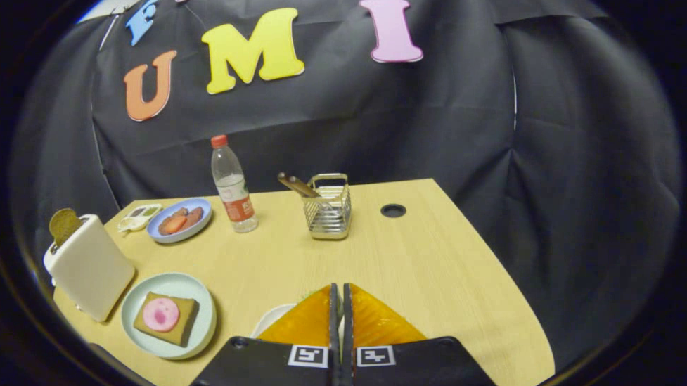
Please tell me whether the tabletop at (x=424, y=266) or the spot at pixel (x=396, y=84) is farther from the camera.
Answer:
spot at pixel (x=396, y=84)
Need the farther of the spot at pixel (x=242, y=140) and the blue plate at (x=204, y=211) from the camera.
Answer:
spot at pixel (x=242, y=140)
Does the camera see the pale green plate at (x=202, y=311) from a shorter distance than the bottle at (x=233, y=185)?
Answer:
Yes
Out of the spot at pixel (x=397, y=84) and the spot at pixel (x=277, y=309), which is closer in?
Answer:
spot at pixel (x=277, y=309)
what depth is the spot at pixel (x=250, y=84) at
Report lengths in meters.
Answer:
0.613
